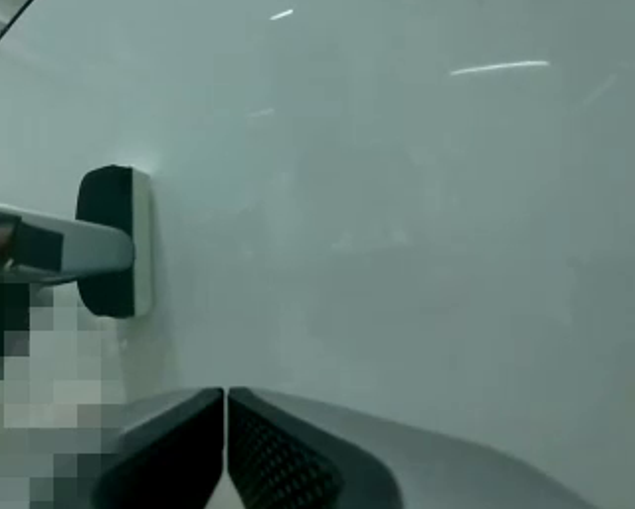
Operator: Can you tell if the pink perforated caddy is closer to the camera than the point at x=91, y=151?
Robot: pink perforated caddy not found
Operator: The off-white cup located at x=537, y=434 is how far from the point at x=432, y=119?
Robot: not in this picture
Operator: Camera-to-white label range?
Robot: not in the image
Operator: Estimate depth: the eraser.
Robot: about 169 mm
